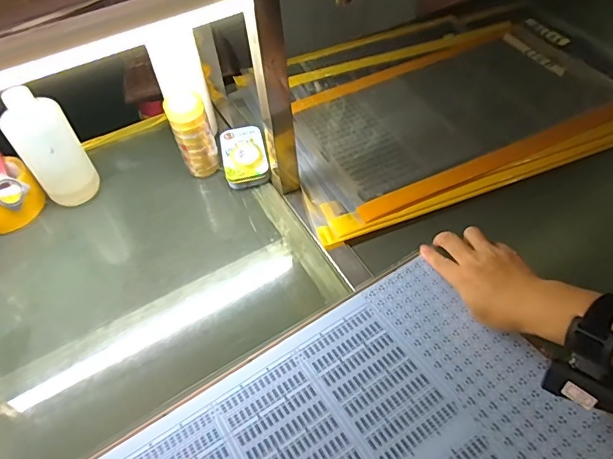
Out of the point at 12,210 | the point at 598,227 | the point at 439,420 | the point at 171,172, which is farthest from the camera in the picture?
the point at 598,227

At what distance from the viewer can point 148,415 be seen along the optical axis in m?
0.474

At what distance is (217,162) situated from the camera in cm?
68.0

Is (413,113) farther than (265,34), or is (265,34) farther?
(413,113)

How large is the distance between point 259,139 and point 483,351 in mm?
414

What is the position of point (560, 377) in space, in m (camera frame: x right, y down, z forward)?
(0.226, 0.132, 0.417)

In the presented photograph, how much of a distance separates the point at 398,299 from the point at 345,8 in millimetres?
1567

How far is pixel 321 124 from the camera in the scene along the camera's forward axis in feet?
2.457

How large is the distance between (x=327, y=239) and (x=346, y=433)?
0.237 m

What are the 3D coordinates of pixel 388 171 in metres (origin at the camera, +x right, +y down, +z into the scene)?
(0.118, -0.084, 0.673)

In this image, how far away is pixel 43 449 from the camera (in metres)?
0.460

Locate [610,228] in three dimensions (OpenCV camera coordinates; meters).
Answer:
(0.895, -0.003, 1.385)

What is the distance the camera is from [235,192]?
2.191 feet

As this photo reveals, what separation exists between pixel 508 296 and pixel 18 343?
53.9 centimetres

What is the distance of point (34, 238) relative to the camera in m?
0.692

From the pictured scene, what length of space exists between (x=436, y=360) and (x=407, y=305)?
2.80 inches

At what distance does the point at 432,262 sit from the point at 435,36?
0.532m

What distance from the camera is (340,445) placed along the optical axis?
1.446ft

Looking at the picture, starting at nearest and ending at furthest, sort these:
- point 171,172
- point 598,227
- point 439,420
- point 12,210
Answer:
point 439,420 → point 12,210 → point 171,172 → point 598,227

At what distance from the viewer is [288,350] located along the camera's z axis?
19.86 inches

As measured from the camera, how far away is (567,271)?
4.981ft

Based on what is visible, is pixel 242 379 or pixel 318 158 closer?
pixel 242 379

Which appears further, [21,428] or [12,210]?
[12,210]
